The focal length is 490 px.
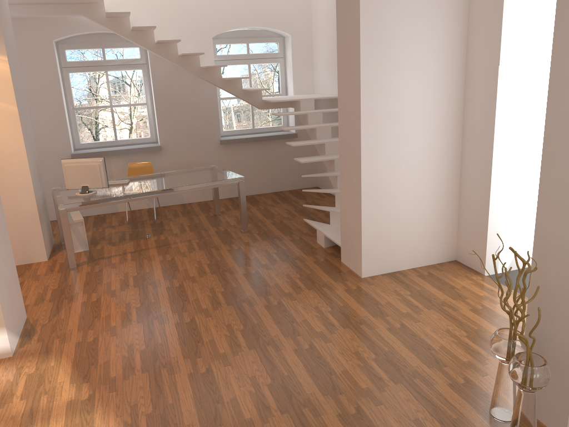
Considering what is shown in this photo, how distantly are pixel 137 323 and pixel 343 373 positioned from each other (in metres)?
1.91

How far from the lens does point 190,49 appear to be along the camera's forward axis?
7645 millimetres

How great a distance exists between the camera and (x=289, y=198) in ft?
26.8

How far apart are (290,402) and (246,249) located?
9.54 ft

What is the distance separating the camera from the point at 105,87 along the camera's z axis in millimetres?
9317

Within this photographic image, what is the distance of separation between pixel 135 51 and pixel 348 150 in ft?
20.1

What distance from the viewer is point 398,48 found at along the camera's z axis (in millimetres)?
4476

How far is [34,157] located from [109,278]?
1.96 metres

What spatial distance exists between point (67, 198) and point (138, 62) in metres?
3.00

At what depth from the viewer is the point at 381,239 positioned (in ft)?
16.2

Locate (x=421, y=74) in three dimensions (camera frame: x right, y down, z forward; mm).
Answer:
(1282, -1298, 4613)

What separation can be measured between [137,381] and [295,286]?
6.07ft

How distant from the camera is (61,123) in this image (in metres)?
7.33

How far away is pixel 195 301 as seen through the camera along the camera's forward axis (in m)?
4.65

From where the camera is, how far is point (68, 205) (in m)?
5.46

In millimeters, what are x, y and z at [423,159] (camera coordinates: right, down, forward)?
(1365, -528, 4850)

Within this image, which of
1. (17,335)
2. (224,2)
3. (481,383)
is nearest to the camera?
(481,383)

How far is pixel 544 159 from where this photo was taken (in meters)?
2.60

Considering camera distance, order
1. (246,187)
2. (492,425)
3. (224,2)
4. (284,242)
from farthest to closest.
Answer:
1. (246,187)
2. (224,2)
3. (284,242)
4. (492,425)

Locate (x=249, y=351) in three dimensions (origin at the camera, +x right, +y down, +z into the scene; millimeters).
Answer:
(-270, 1054, 3776)

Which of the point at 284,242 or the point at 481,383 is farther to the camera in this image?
the point at 284,242

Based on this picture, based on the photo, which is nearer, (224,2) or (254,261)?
(254,261)

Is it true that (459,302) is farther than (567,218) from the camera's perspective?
Yes
